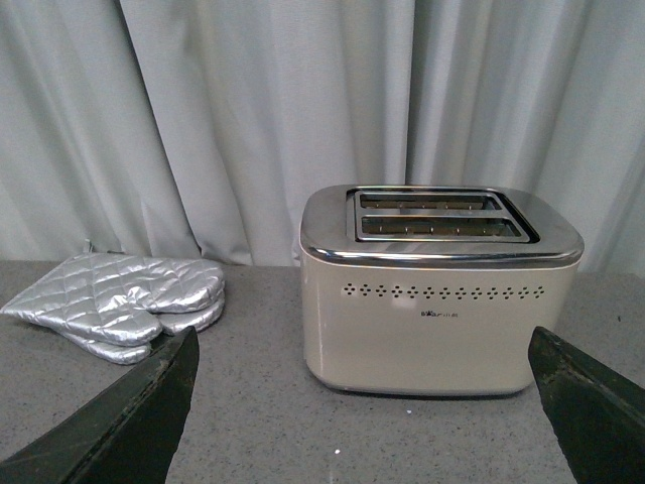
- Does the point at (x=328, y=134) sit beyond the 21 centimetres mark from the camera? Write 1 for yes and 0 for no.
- 1
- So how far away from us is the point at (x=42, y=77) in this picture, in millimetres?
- Depth: 516 millimetres.
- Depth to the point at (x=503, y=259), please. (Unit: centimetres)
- Close to 32.2 centimetres.
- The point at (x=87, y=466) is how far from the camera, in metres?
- About 0.060 metres.
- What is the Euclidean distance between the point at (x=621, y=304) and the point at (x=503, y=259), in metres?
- Around 0.362 metres.
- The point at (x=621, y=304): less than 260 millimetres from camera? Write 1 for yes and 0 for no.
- 0
